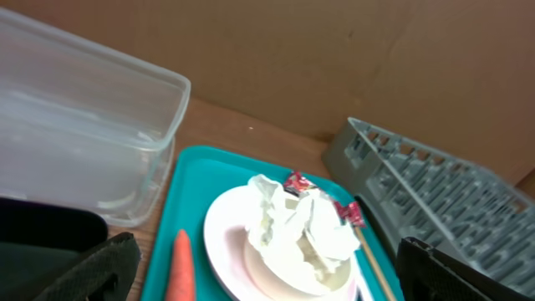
the small orange carrot at [180, 284] left-right offset:
Left by 71 millimeters
fingertip plane to the white round plate at [226, 220]:
177 millimeters
fingertip move to the thin wooden stick at [383, 283]:
Right by 148 millimeters, down by 233 millimeters and forward by 167 millimeters
depth to the small orange carrot at [180, 284]:
221 millimeters
